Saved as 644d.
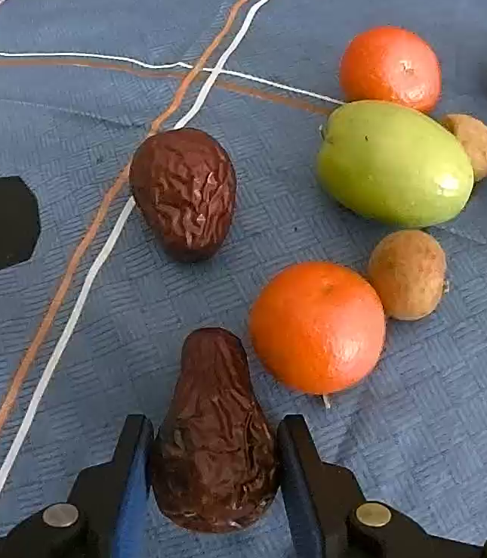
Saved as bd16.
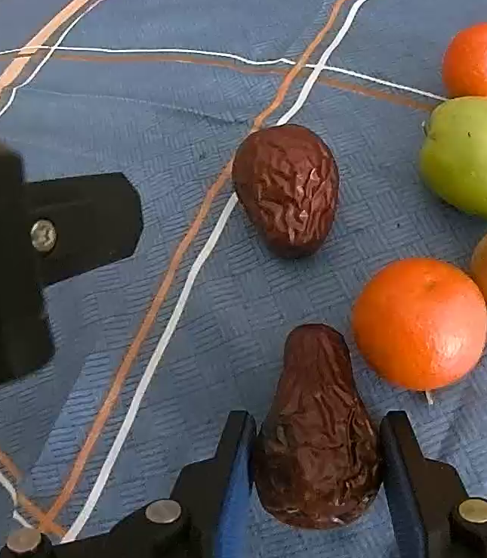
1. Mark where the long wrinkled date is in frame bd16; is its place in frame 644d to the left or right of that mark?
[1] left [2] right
[1] left
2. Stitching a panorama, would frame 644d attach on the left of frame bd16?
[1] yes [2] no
[2] no
